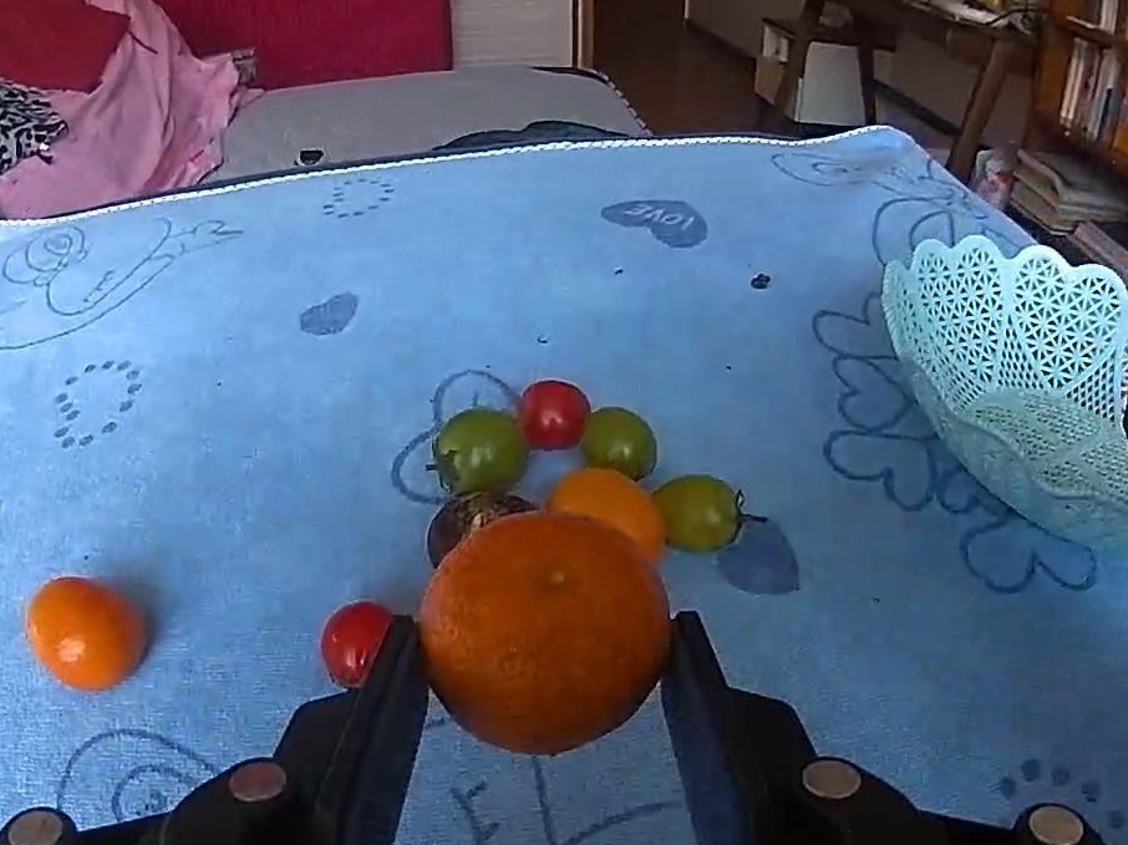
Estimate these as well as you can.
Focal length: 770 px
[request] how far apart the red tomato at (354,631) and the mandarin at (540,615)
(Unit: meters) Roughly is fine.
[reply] About 0.14 meters.
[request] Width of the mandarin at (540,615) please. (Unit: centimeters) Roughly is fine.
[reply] About 4 centimeters.
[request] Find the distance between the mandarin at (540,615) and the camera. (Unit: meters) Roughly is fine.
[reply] About 0.10 meters.
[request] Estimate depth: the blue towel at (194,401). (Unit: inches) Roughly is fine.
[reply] About 13 inches.
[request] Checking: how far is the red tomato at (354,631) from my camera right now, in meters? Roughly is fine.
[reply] About 0.22 meters.
